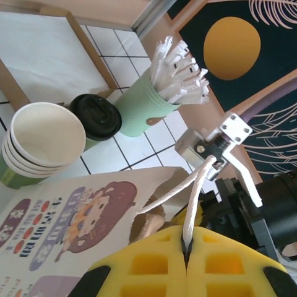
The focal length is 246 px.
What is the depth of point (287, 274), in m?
0.061
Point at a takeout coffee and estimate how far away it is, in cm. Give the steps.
Position in the image: (96, 118)
Edge pixels: (88, 94), (105, 139)
Size in pixels = √((105 - 88)² + (139 - 94)²) = 48 px
Physical size ≈ 8.2 cm
Distance from the camera = focal length × physical size / size in pixels = 246 × 8.2 / 48 = 42.0 cm
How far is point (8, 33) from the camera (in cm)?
44.6
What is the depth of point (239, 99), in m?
0.762
